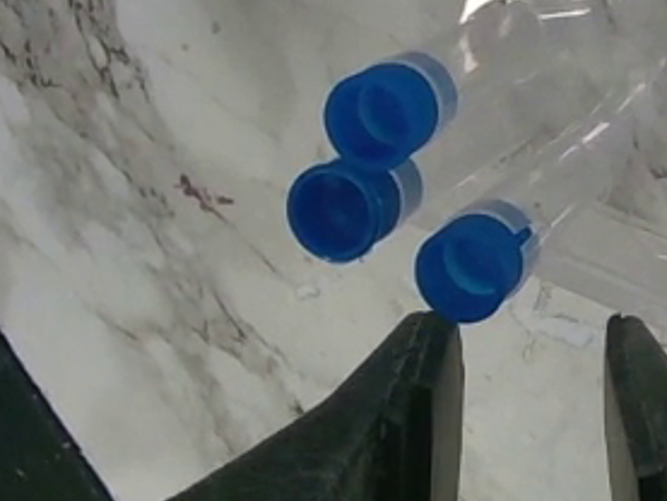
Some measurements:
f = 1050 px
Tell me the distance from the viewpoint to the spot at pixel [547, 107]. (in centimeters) The camera is separated from the spot at pixel [547, 107] by 21.0 centimeters.
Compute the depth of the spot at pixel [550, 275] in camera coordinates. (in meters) From the viewpoint of this photo, the spot at pixel [550, 275] is 0.222 meters away.
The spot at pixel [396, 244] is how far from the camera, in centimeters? Measured from the camera, the spot at pixel [396, 244] is 23.6 centimeters away.
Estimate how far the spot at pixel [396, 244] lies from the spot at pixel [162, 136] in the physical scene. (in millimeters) The distance of the spot at pixel [162, 136] from the spot at pixel [396, 244] is about 61 millimeters.
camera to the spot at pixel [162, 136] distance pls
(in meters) The spot at pixel [162, 136] has a depth from the camera of 0.254 meters.
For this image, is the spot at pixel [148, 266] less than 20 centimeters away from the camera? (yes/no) no
